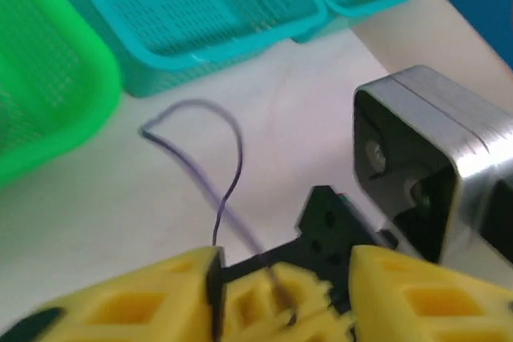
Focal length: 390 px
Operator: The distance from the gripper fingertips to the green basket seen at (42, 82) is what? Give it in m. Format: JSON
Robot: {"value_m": 0.317}
